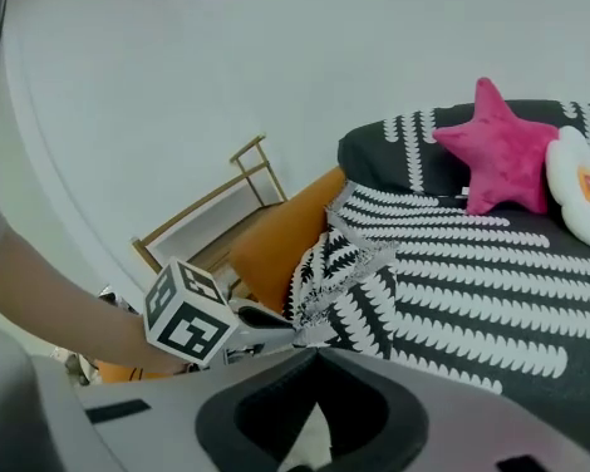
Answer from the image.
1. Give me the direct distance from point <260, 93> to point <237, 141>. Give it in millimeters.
It's about 316 millimeters.
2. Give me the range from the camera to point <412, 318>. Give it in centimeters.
It's about 26.5 centimeters away.
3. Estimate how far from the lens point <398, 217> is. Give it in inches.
It's about 20.8 inches away.
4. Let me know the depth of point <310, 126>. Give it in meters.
Somewhere near 0.828 meters.
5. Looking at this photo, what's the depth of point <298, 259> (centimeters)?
That's 53.4 centimeters.
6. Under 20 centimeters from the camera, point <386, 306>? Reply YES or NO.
NO
